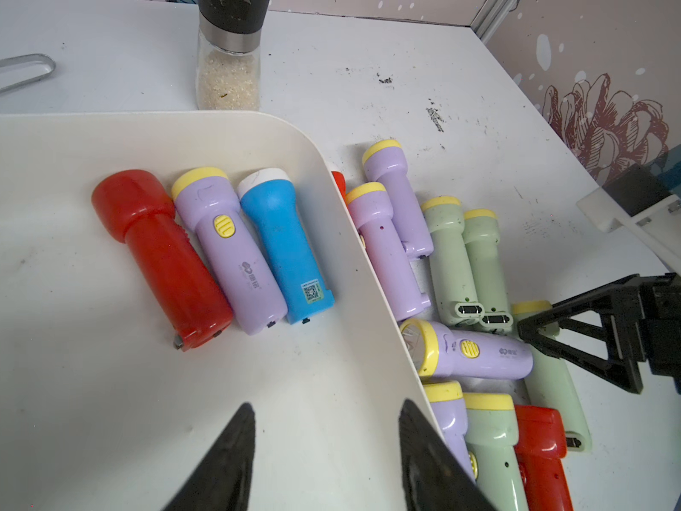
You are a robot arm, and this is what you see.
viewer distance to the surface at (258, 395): 205 mm
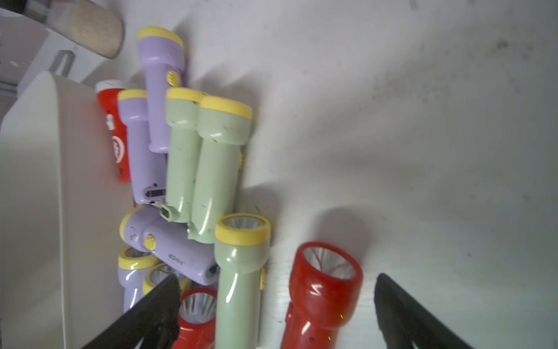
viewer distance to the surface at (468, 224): 119 mm
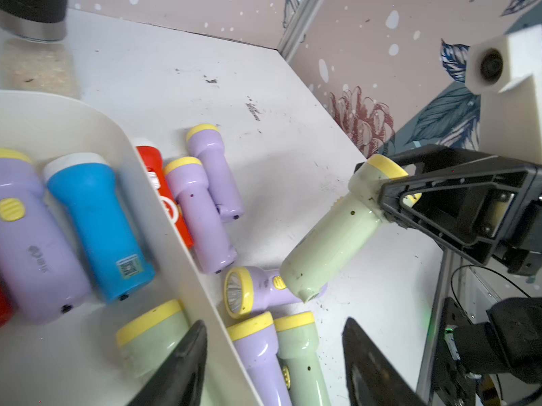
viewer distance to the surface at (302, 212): 375 mm
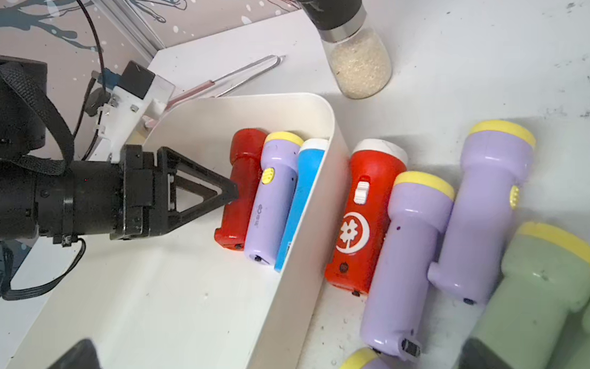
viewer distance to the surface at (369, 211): 292 mm
